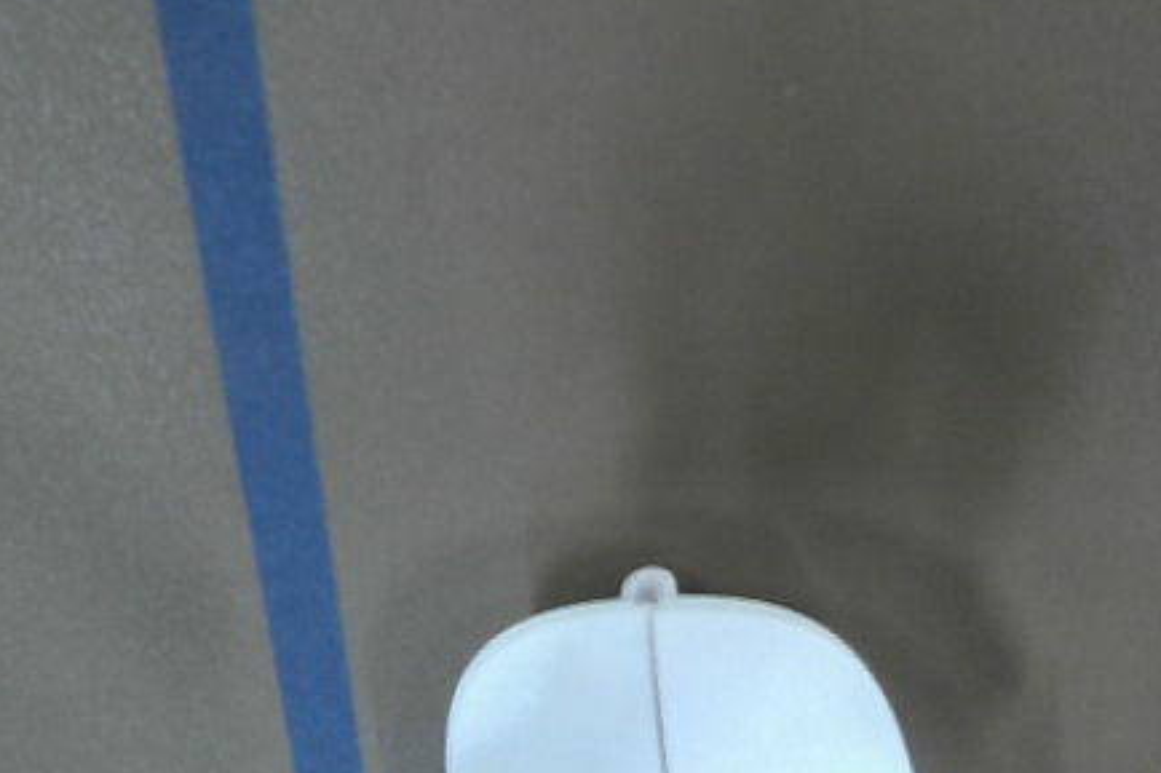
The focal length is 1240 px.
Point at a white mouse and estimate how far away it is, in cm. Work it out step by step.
Position in the image: (648, 739)
Opposite edges: (448, 727), (897, 727)
Apparent size = 897 - 448 = 449 px
Real size ~ 5.3 cm
Depth = focal length * real size / apparent size = 1240 * 5.3 / 449 = 14.6 cm
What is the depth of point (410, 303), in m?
0.141
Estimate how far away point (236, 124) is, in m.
0.132
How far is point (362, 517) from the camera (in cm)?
15.6
